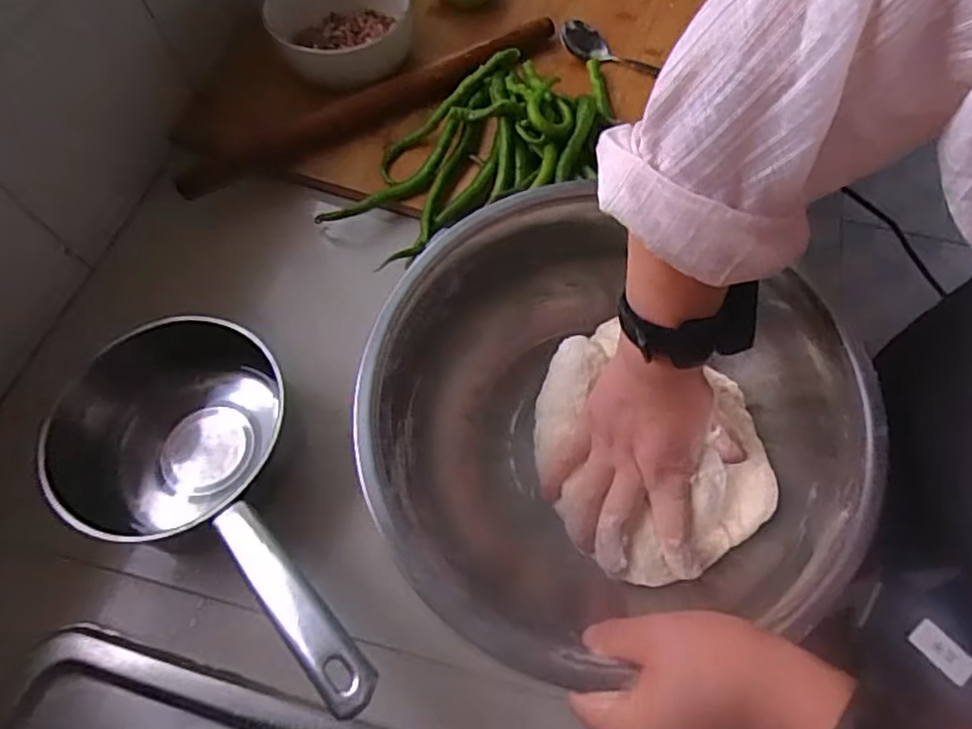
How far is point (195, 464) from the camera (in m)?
0.39
